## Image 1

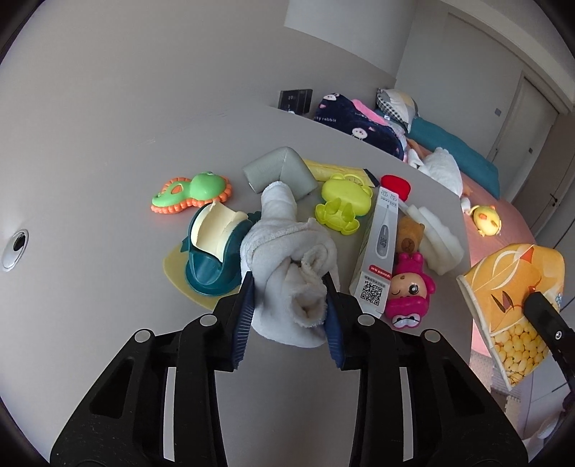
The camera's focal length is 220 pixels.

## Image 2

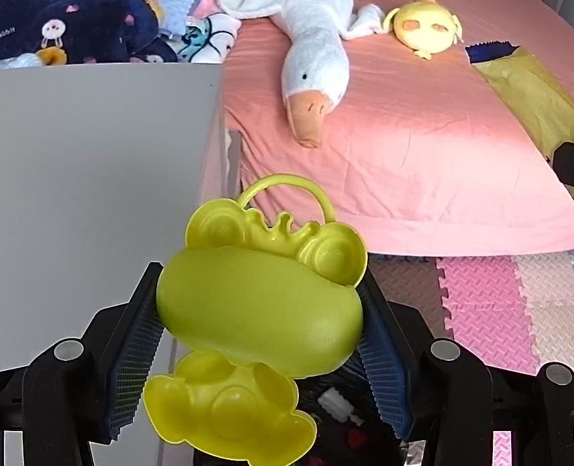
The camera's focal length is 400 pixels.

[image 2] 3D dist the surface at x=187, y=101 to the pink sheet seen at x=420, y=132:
614 mm.
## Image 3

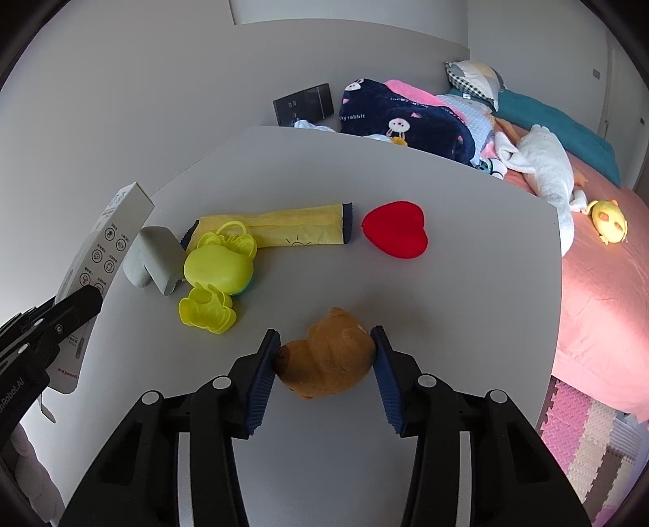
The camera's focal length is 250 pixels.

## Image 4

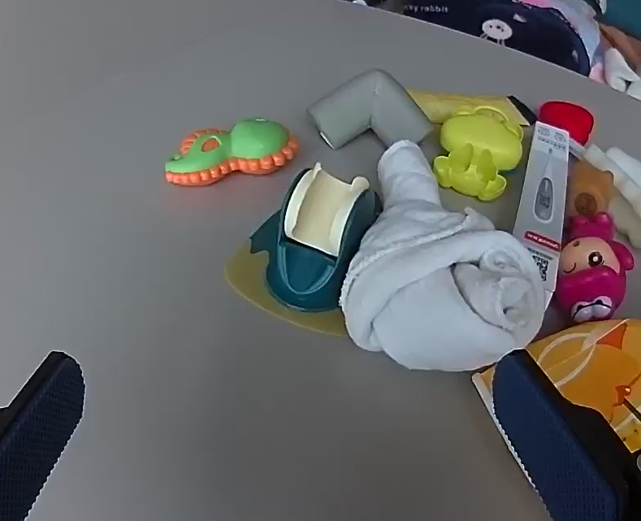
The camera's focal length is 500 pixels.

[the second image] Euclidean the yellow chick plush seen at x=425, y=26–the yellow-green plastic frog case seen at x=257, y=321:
1073 mm.
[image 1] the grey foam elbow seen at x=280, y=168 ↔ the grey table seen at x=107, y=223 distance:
191 mm.
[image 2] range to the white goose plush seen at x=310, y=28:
806 mm.
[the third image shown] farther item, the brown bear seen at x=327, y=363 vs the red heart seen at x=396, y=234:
The red heart.
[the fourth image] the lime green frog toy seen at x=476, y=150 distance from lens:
298 mm.
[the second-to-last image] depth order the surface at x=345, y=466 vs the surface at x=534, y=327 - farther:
The surface at x=534, y=327.
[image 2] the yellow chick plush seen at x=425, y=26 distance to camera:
924 mm.
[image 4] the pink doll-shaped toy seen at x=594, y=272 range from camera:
210 mm.
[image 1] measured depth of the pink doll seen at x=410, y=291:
141 mm.
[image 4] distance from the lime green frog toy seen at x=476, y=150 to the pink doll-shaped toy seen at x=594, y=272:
119 mm.
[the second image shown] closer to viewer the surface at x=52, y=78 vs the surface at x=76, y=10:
The surface at x=52, y=78.
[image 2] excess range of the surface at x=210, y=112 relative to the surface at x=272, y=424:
234 mm.
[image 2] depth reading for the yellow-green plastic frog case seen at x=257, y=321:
95 mm.
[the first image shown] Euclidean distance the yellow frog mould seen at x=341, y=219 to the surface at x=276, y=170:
83 mm.
